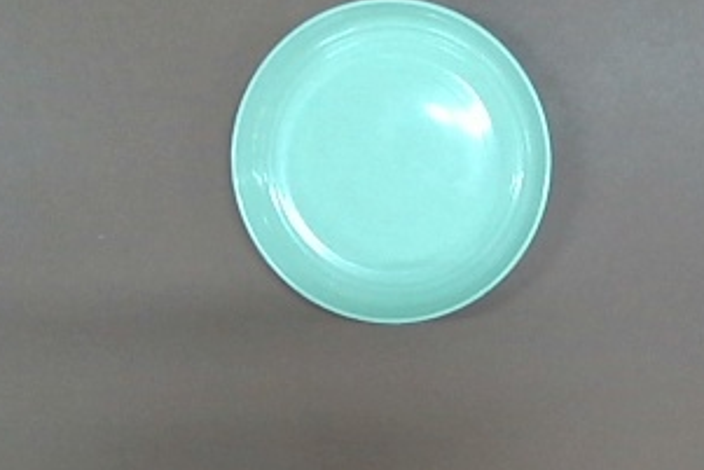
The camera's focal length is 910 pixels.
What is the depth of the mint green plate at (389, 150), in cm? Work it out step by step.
Actual size ≈ 19.6 cm
Edge pixels: (232, 160), (548, 160)
Size in the image = 548 - 232 = 316 px
Distance from the camera = focal length · actual size / size in the image = 910 · 19.6 / 316 = 56.4 cm
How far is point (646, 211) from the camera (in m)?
0.58
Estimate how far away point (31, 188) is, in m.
0.60
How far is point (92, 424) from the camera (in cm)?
62.6
